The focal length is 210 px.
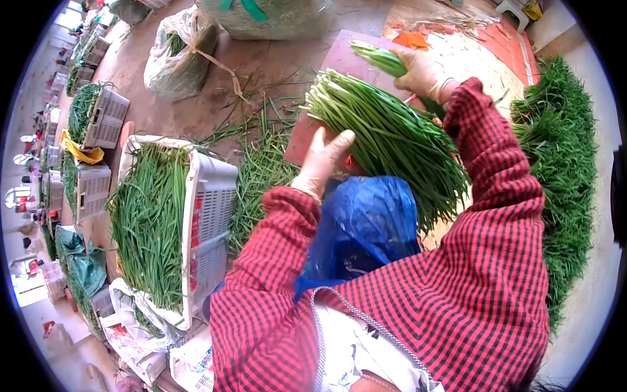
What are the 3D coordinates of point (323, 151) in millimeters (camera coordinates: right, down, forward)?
(15, -70, 320)

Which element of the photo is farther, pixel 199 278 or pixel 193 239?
pixel 199 278

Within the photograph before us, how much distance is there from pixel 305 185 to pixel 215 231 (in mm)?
551

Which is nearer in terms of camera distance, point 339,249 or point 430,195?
point 339,249

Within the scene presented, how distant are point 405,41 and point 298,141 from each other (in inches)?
31.18

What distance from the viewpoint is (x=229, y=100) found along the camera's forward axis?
839mm

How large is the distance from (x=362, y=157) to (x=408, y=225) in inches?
7.26

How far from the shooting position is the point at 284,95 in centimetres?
80.5

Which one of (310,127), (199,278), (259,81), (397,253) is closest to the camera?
(397,253)

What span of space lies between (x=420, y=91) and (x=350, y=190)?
209mm

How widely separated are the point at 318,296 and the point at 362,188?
7.75 inches

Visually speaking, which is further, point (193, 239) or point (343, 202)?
point (193, 239)

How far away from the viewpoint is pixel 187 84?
747 millimetres

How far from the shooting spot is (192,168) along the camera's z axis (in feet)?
1.598

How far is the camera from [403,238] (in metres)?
0.334

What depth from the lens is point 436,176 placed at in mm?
404

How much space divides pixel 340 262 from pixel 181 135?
103.3 centimetres

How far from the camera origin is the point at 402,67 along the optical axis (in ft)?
0.879

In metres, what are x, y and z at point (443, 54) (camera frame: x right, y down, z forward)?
(0.635, -0.698, 0.664)

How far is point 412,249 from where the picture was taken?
0.333m

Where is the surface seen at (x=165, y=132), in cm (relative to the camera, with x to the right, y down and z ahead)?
(-87.3, -37.3, 92.6)

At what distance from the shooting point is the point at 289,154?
0.507m

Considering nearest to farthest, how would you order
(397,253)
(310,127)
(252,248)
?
(252,248)
(397,253)
(310,127)
